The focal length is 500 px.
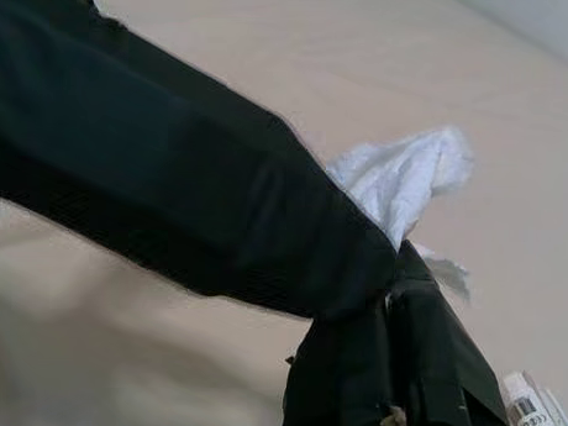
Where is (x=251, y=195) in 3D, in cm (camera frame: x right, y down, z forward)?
(-0.4, -0.2, 6.7)

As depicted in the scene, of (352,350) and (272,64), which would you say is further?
(272,64)

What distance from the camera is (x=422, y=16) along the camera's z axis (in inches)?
30.74

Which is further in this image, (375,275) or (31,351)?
(31,351)

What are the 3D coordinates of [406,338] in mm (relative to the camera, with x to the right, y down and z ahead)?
(17, 17, 68)

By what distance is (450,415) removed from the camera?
6.1cm

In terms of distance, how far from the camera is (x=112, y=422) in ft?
0.845

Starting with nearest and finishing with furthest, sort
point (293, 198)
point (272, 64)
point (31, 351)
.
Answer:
point (293, 198) < point (31, 351) < point (272, 64)

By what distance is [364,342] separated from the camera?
68 millimetres

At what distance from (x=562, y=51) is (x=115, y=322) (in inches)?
31.61

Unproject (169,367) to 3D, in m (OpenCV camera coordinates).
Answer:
(-0.062, 0.084, 0.280)

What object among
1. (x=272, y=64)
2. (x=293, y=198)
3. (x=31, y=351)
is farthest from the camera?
(x=272, y=64)

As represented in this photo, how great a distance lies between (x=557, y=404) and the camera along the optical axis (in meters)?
0.291

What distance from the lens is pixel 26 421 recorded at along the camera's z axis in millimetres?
257

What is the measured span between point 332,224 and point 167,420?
0.226 metres

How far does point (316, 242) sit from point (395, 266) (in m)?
0.016

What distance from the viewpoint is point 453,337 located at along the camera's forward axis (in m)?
0.069

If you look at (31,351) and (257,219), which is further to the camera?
(31,351)

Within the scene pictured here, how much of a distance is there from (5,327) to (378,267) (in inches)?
11.10

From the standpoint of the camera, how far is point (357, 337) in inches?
2.71

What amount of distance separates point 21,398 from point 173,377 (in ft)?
0.242

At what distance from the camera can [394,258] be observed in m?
0.077

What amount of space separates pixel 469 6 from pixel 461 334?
922 millimetres
